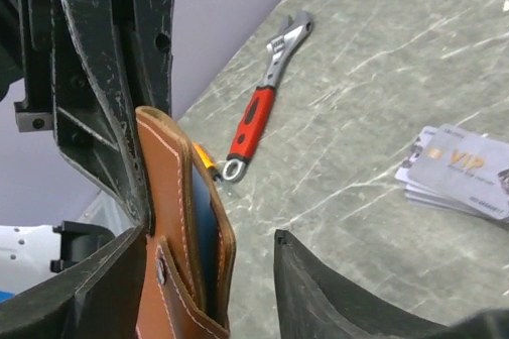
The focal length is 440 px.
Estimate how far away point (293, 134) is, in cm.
51.6
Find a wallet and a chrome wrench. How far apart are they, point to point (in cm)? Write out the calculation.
Wallet: at (182, 321), depth ~ 13.9 cm
Chrome wrench: at (297, 24), depth ~ 58.1 cm
Offset across the image ~ 27.8 cm
Depth offset = 58.1 - 13.9 = 44.2 cm
Straight-line distance = sqrt(offset across the image**2 + depth offset**2) = sqrt(27.8**2 + 44.2**2) = 52.2 cm
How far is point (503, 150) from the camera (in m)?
0.327
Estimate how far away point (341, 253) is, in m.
0.404
